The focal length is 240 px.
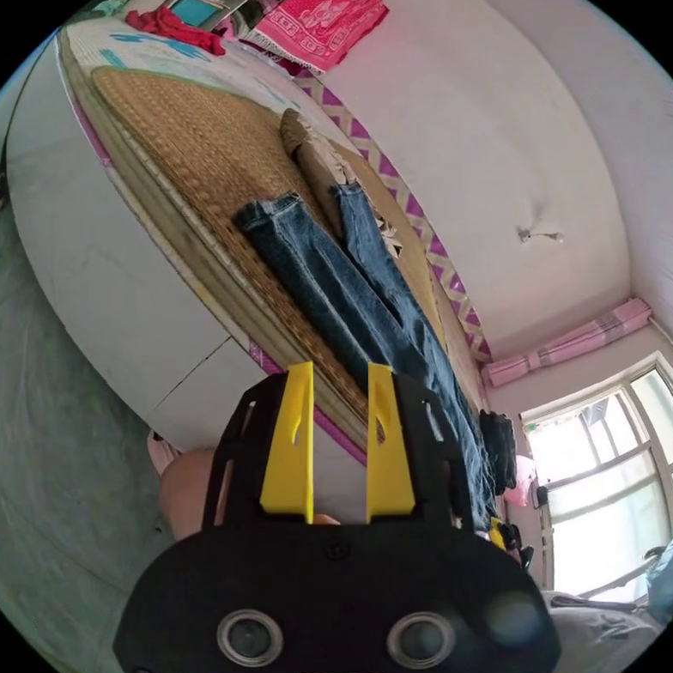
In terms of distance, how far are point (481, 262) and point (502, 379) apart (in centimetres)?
146.9

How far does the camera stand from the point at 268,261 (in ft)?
0.848

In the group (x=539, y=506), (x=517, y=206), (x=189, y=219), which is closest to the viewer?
(x=189, y=219)

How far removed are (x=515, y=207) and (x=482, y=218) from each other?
0.413 m

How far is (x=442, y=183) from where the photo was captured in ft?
6.961

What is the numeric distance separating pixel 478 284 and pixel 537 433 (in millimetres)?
1859

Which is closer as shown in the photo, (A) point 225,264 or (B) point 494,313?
(A) point 225,264

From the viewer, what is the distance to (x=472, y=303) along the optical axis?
267.8 cm

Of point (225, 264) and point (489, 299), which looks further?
point (489, 299)

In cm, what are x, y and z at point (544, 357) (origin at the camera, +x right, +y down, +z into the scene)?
(252.5, 18.6, 228.9)

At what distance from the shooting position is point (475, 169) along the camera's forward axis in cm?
192.5

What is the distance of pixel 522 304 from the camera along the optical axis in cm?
244.7

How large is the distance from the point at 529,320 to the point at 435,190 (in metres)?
1.935

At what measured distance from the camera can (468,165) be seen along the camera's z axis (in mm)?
1931

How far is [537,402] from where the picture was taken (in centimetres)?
214.6

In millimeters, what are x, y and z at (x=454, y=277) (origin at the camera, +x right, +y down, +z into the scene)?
(1356, -704, 2590)

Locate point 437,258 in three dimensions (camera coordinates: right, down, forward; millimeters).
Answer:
(1123, -892, 2539)

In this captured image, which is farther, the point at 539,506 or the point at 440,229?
the point at 440,229

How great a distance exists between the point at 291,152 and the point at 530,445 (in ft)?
10.341

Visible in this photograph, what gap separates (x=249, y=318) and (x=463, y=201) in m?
2.764

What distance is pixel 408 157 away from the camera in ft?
6.846

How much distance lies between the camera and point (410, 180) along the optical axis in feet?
7.256

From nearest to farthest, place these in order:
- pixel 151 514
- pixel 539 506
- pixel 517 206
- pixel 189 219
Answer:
pixel 189 219 < pixel 151 514 < pixel 539 506 < pixel 517 206
